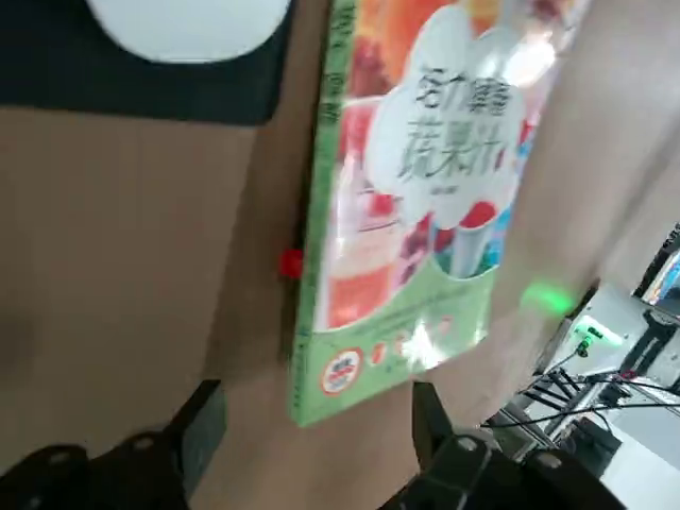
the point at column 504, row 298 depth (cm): 47
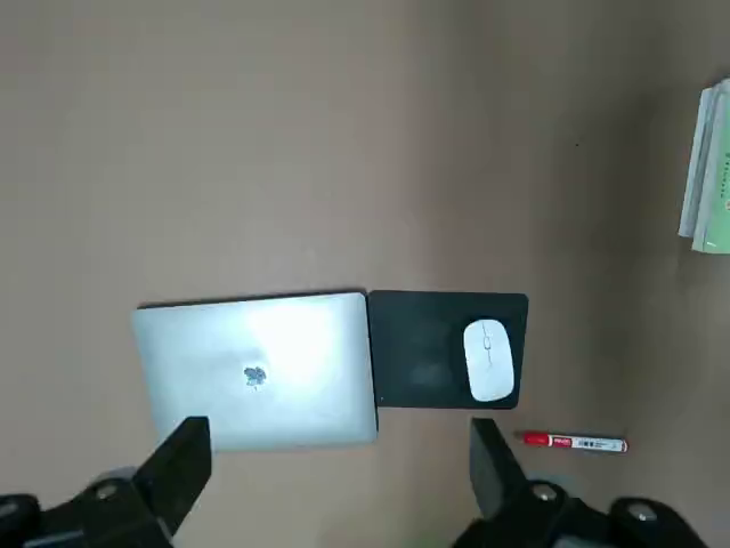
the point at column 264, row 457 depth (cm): 63
